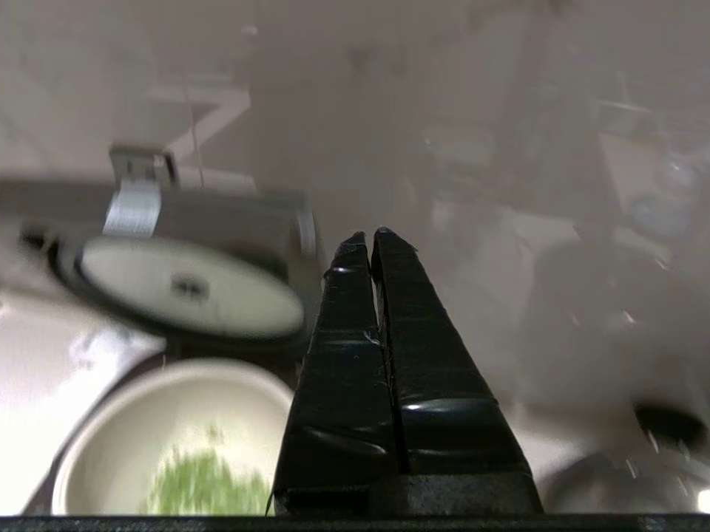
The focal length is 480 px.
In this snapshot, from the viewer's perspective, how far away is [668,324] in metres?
0.498

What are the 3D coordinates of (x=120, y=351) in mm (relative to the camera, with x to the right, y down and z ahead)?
(-361, 132, 721)

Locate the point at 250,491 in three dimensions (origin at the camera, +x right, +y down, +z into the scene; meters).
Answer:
(-0.117, 0.252, 0.526)

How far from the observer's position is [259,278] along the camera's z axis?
33.7 cm

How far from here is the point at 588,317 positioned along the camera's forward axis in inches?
20.65

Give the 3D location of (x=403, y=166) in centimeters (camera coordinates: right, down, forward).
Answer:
(4.9, -10.1, 49.1)

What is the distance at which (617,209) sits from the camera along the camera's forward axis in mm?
449

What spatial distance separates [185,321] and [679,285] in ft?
1.591

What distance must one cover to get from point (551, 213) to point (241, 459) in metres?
0.431

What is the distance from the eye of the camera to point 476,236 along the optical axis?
51.0cm

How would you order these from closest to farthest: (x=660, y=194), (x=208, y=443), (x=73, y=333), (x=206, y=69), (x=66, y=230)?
(x=66, y=230) < (x=660, y=194) < (x=206, y=69) < (x=208, y=443) < (x=73, y=333)

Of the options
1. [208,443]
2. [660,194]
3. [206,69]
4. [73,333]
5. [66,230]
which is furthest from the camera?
[73,333]

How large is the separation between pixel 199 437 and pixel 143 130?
1.216 ft

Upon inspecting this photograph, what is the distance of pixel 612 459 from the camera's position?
1.654ft

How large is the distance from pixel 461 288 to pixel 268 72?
313 mm

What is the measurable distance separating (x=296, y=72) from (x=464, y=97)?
164 mm

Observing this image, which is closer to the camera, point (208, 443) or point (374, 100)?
point (374, 100)

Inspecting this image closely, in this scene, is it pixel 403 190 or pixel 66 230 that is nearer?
pixel 66 230

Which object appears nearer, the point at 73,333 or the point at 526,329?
the point at 526,329

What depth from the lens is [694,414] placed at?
55.1 centimetres

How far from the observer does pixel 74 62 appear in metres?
0.532

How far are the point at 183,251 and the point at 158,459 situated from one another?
0.337 m

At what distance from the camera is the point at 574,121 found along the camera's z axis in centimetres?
41.9
